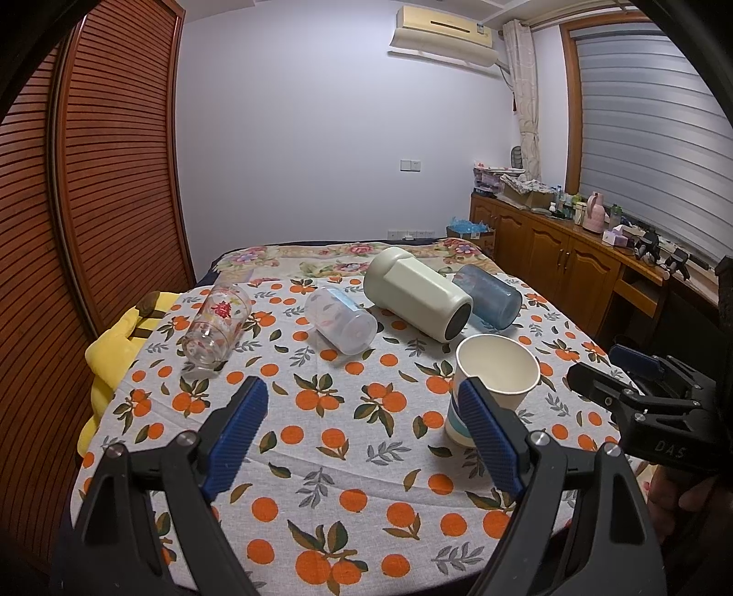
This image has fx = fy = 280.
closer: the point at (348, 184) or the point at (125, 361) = The point at (125, 361)
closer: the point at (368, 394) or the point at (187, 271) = The point at (368, 394)
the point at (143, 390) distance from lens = 24cm
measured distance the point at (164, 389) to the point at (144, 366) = 6cm
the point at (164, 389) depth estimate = 25cm
